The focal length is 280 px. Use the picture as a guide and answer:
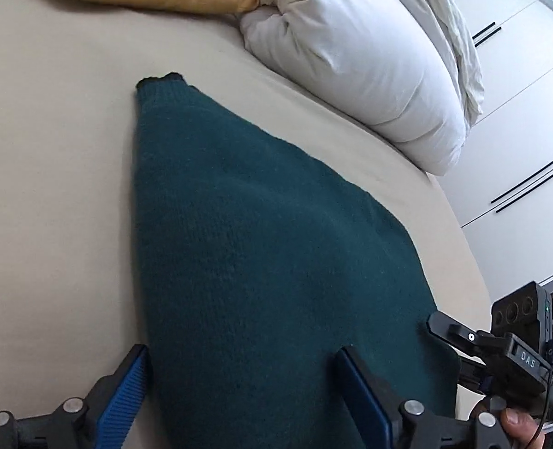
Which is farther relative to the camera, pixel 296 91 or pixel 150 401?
pixel 296 91

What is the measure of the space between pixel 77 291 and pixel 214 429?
0.233ft

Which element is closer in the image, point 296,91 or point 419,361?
point 419,361

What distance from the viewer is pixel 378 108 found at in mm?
402

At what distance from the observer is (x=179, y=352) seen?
0.277ft

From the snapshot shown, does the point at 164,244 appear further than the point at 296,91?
No

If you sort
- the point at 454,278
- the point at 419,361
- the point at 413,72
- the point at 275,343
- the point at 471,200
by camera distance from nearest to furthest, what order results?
the point at 275,343 < the point at 419,361 < the point at 413,72 < the point at 454,278 < the point at 471,200

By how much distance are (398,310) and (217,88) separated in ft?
0.762

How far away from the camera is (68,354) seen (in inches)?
2.72

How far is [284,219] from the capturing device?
134 mm

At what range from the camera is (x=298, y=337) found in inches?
4.15

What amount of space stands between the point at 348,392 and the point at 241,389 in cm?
4.2

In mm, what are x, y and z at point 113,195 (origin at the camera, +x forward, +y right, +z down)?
(114, -74, -16)

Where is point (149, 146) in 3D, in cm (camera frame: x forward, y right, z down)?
(12.8, -6.2, -4.2)

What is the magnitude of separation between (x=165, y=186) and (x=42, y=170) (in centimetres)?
6.2

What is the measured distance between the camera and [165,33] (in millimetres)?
242

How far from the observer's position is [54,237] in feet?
0.281

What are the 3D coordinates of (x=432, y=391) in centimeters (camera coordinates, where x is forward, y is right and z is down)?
(16.7, 12.8, 12.2)

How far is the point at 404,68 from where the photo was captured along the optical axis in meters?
0.339

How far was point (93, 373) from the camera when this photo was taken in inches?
2.83

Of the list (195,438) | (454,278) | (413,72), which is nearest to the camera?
(195,438)

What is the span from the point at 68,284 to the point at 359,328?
0.139 meters
